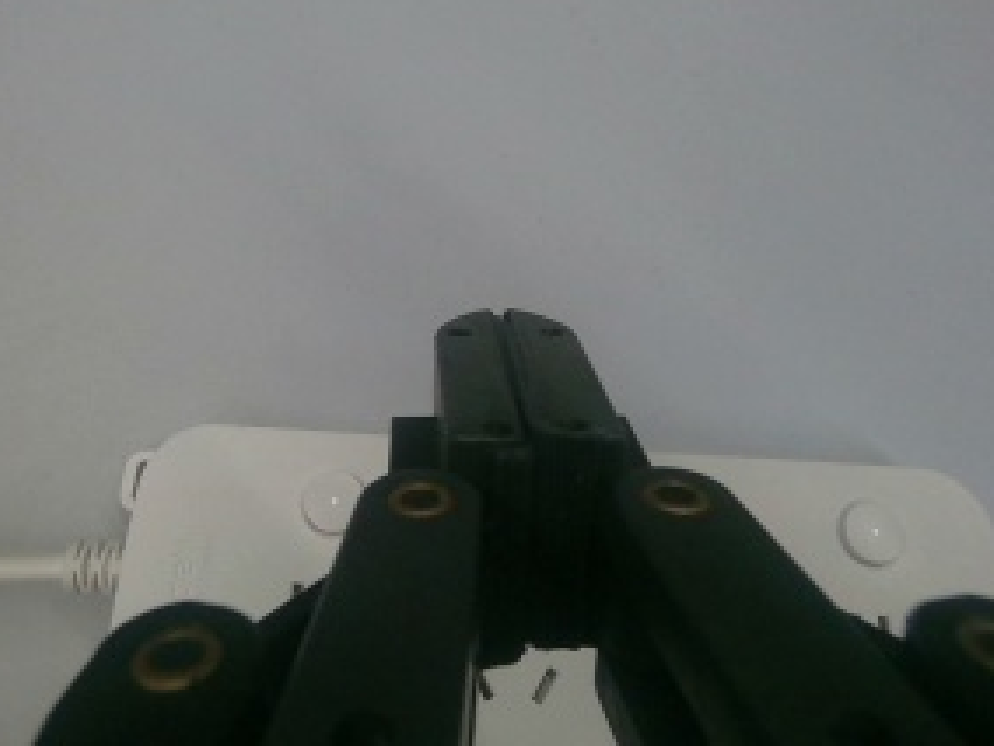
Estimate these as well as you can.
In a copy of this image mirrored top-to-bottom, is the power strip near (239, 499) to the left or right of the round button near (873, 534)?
Left
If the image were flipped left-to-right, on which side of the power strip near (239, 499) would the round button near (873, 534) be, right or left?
Left
